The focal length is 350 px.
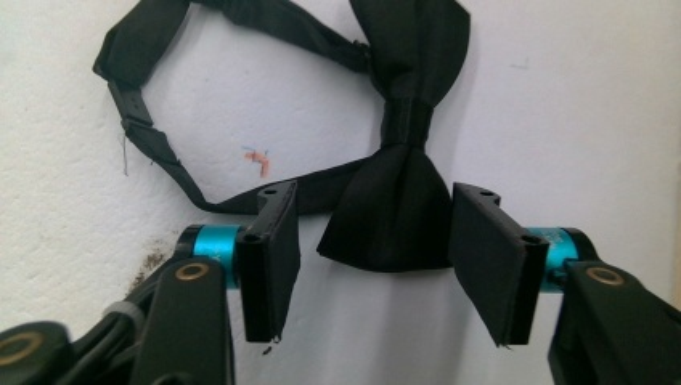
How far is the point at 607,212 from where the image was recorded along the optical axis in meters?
0.123

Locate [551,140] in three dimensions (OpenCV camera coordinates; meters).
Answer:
(0.077, -0.019, 0.127)

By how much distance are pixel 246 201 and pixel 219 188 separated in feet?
0.045

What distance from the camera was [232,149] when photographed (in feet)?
0.418

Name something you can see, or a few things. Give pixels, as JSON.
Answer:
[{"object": "bow tie", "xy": [392, 199]}]

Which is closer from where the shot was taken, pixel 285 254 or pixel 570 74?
pixel 285 254

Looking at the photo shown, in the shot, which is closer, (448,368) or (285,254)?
(285,254)

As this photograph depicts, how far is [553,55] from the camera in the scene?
132 mm

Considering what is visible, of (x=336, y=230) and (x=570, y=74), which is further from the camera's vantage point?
(x=570, y=74)

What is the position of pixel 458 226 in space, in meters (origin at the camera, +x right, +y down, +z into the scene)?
(0.032, 0.009, 0.093)

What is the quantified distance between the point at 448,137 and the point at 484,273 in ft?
0.204

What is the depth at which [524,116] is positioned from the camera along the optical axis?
0.128 metres

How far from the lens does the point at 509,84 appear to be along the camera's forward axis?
130 mm

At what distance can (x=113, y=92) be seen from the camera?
116 mm

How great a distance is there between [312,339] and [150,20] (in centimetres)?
12.6

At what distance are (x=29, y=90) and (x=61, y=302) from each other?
8.2cm

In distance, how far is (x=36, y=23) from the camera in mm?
137

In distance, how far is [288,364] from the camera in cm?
11.6
